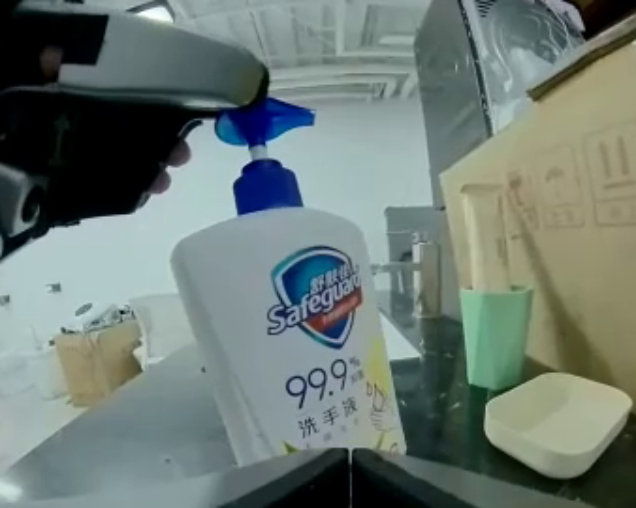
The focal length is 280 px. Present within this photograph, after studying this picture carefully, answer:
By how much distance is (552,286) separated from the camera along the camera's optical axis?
0.226 m

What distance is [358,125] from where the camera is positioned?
2.639 meters

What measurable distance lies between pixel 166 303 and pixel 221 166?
1470 mm

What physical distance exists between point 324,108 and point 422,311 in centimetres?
261.9

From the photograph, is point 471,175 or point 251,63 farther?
point 471,175

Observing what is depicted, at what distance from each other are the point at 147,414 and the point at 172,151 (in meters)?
0.240

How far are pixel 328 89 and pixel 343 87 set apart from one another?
139 mm

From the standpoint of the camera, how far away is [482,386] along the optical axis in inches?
8.73

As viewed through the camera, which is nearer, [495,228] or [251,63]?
[251,63]

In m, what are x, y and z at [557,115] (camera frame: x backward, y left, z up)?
(-0.184, -0.190, 0.123)

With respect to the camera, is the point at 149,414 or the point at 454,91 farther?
the point at 454,91

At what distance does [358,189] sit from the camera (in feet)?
8.524

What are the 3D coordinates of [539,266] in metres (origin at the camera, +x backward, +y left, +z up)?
(-0.242, -0.222, -0.004)

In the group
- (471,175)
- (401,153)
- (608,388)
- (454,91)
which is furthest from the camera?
(401,153)

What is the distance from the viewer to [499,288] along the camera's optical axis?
0.238m

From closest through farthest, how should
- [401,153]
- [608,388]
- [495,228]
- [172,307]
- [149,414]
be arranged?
[608,388] → [149,414] → [495,228] → [172,307] → [401,153]

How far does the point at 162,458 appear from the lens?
160mm

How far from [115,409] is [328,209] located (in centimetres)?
244.6

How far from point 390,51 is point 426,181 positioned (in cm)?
114.8

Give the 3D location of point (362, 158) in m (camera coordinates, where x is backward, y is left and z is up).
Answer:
(-2.616, -0.393, 0.882)

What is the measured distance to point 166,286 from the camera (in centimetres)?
266.1

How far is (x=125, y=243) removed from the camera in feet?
8.871

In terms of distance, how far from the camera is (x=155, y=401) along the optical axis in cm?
25.5
